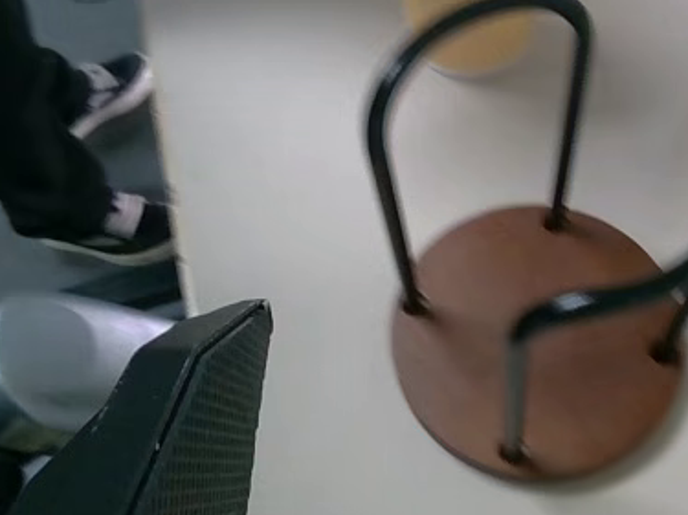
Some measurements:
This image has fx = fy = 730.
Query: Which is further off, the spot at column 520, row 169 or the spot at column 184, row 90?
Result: It would be the spot at column 184, row 90.
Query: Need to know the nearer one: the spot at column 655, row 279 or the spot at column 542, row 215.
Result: The nearer one is the spot at column 655, row 279.
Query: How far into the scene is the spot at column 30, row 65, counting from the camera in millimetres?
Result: That's 964 mm.
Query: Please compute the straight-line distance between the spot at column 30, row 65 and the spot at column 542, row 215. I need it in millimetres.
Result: Around 868 mm, point to point.
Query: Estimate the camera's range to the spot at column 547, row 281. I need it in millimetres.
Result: That's 264 mm.
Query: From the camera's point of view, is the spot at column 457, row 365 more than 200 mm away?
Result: Yes.
